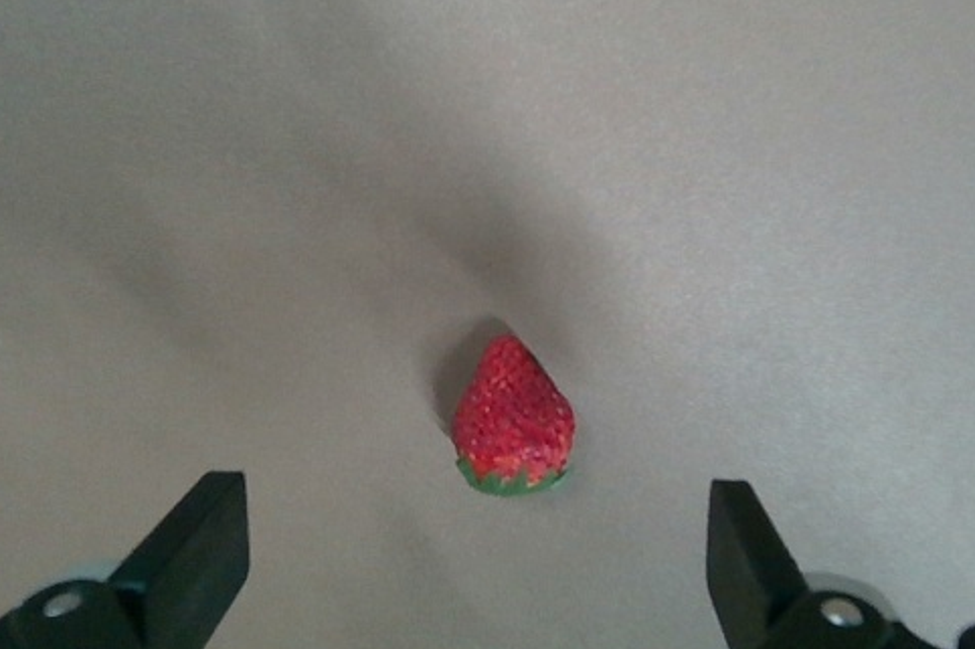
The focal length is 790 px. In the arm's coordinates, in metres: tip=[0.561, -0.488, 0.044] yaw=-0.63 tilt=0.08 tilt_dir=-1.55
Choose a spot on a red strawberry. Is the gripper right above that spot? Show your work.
Red strawberry: at (514, 425)
Spot straight below the gripper: (480, 466)
Offset right in the picture ≈ 0.008 m
Offset up in the picture ≈ 0.009 m
Picture right, in the arm's axes = (cos(yaw), sin(yaw)) = (cos(-0.63), sin(-0.63)) = (0.808, -0.589)
Picture up, in the arm's axes = (-sin(yaw), cos(yaw)) = (0.589, 0.808)
Move = offset right * picture right + offset up * picture up = 0.008 * (0.808, -0.589) + 0.009 * (0.589, 0.808) = (0.012, 0.003) m
New position = tip + move = (0.561, -0.488) + (0.012, 0.003) = (0.573, -0.485) m
Length of the move = sqrt(0.012^2 + 0.003^2) = 0.012 m
Lined up (within 0.02 m)? 0.012 < 0.02, so yes
